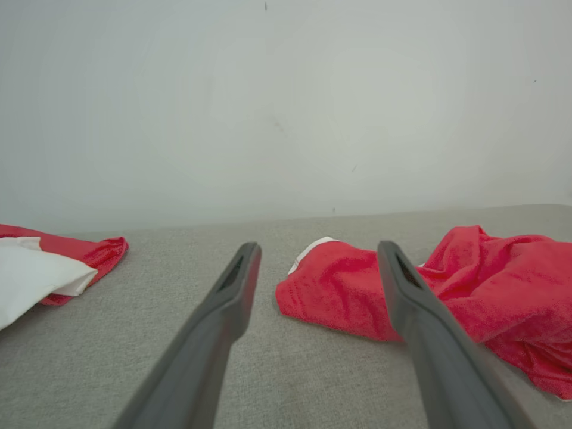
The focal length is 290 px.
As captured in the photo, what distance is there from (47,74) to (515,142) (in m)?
0.861

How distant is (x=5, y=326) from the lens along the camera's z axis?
195 mm

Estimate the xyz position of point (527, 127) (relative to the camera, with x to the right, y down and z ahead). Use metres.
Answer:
(0.534, -0.194, 0.598)

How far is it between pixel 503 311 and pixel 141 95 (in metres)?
0.486

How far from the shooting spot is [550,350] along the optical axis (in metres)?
0.177

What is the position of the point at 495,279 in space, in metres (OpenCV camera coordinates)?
(0.139, 0.043, 0.184)

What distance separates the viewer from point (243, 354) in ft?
0.661

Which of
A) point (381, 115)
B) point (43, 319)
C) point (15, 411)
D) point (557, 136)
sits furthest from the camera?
point (557, 136)

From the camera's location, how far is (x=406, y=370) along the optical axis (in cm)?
19.4

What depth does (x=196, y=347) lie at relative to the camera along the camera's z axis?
0.067 metres

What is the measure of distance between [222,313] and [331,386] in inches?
5.61

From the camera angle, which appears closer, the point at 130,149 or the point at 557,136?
the point at 130,149

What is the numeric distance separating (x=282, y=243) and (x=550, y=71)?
0.671 metres

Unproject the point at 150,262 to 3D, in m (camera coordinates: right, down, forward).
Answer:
(-0.126, 0.045, 0.287)

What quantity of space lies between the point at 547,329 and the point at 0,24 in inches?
24.38

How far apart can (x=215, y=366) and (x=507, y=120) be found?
74.4 centimetres

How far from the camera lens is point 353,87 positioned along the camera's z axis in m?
0.483

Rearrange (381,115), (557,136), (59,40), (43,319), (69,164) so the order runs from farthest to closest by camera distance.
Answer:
(557,136) → (381,115) → (69,164) → (59,40) → (43,319)

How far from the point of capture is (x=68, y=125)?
43.3 cm

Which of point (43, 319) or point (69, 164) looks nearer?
point (43, 319)

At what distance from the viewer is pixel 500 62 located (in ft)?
1.667

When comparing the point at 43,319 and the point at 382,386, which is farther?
the point at 43,319

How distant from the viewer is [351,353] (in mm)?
204
